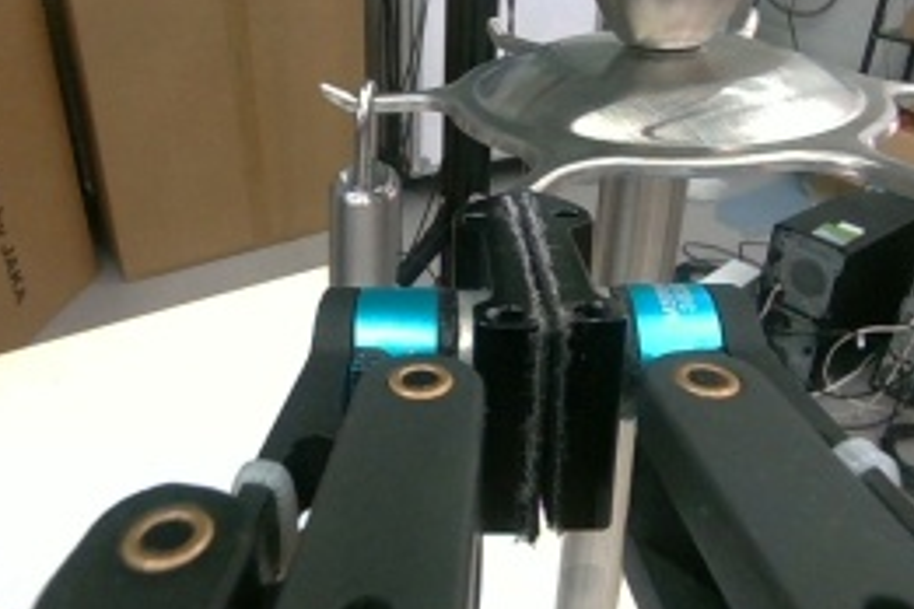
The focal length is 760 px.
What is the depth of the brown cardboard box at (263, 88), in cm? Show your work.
True size ≈ 72.2 cm
Endpoints: (87, 98), (360, 83)
Size in pixels = sqrt((360 - 87)^2 + (98 - 83)^2) = 273 px
Distance = focal length * true size / size in pixels = 760 * 72.2 / 273 = 201.0 cm
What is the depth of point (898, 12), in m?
2.93
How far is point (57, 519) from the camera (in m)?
0.53
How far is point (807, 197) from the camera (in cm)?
259.2
